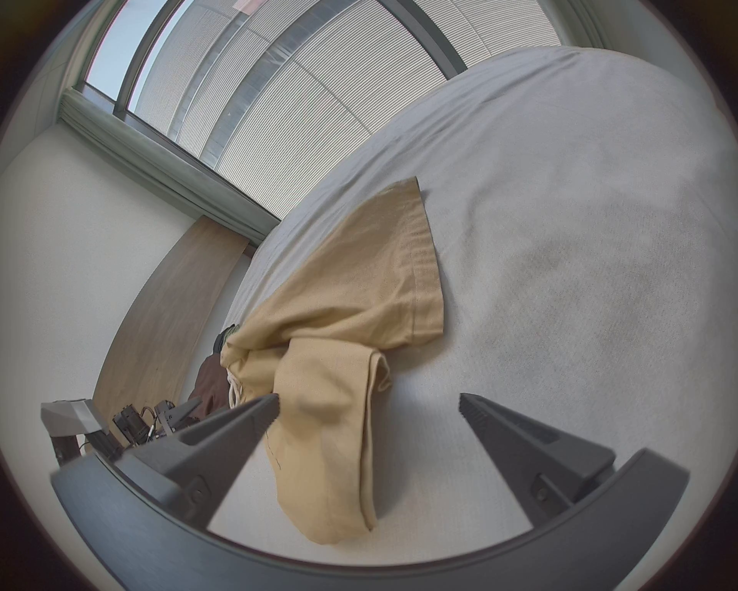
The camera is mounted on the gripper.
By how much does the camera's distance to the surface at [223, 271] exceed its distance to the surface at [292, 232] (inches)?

Roughly 14.6 inches farther from the camera.

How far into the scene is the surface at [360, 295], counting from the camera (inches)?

About 7.3 inches.

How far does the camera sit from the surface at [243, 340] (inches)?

Depth: 8.0 inches.

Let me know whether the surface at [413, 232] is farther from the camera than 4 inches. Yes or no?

yes

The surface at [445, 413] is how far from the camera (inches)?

Looks like 4.3 inches.

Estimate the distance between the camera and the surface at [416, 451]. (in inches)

Estimated at 4.2 inches.

